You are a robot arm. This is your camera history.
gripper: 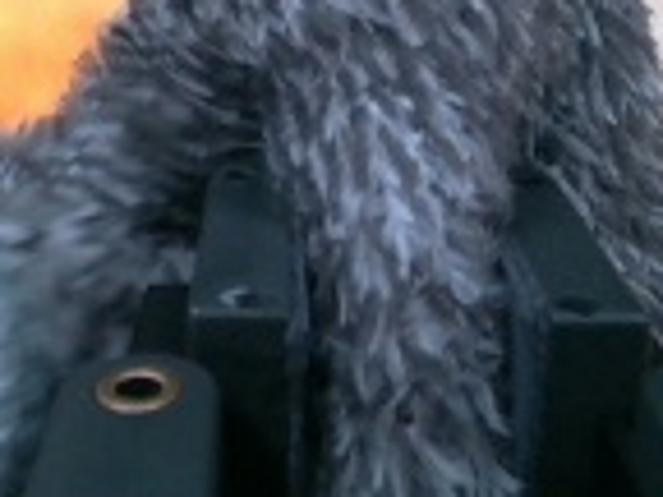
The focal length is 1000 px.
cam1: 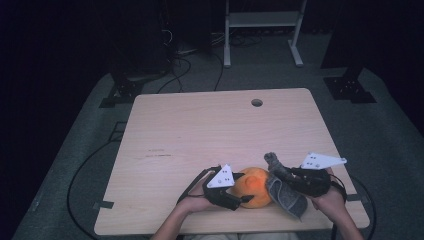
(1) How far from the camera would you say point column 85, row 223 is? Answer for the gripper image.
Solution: 94 mm.
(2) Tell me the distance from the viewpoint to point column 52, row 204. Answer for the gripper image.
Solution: 94 mm.
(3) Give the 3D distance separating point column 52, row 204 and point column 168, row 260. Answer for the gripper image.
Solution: 12 mm.
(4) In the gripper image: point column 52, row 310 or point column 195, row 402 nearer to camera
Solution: Point column 195, row 402.
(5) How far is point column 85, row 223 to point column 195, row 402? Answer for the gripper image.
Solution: 32 mm.
